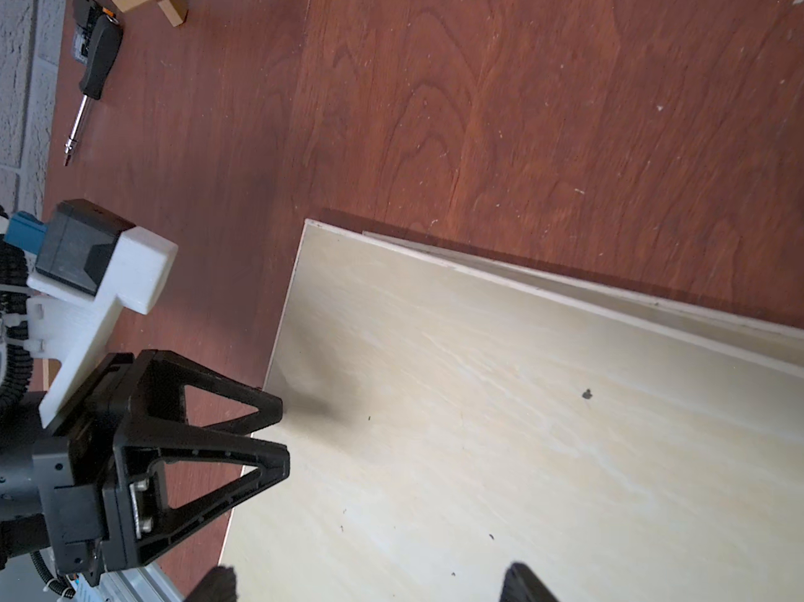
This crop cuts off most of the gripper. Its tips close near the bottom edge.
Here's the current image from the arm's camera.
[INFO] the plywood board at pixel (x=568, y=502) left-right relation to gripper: right
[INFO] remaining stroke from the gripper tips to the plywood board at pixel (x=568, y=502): 78 mm
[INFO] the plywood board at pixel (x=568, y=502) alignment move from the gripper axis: right: 87 mm, then down: 51 mm
